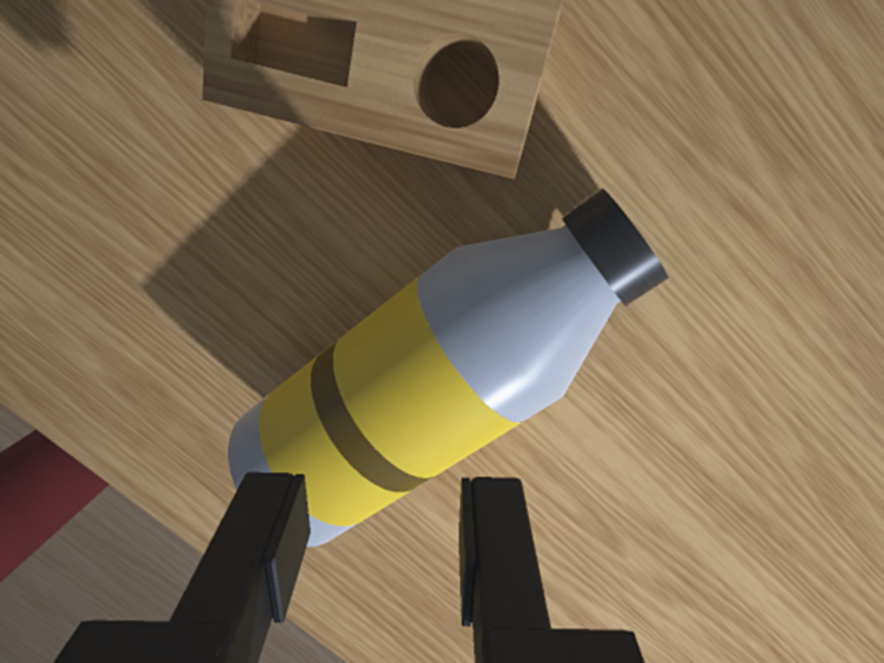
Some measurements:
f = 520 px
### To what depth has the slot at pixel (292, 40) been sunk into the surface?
1.5 cm

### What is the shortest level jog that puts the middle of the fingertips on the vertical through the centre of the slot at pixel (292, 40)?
9.7 cm

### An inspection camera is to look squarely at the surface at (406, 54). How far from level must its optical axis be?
90 deg

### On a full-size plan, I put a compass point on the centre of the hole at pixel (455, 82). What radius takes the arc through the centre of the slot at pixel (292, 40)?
4.2 cm

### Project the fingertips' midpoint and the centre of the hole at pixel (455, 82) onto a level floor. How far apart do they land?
8.2 cm

